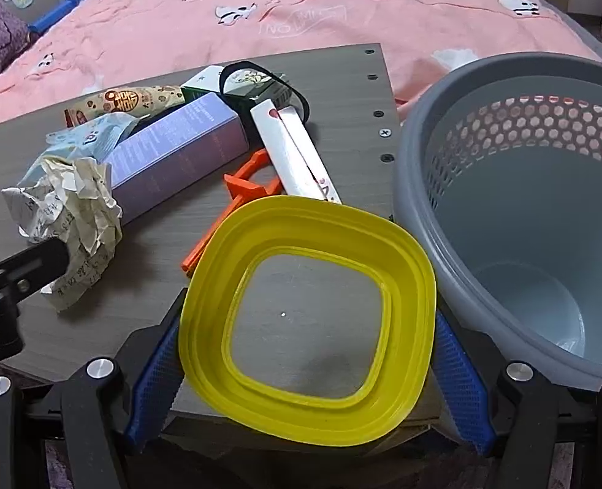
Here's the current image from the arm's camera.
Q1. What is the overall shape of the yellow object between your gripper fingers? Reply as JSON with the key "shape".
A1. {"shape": "rounded square"}

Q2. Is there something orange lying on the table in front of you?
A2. Yes, there is

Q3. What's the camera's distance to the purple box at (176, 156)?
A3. ~221 mm

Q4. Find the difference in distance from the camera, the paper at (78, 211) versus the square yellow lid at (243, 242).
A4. ~61 mm

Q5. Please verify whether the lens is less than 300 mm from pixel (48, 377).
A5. yes

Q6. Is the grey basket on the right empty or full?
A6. Empty

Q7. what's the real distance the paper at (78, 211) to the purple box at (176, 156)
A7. ~72 mm

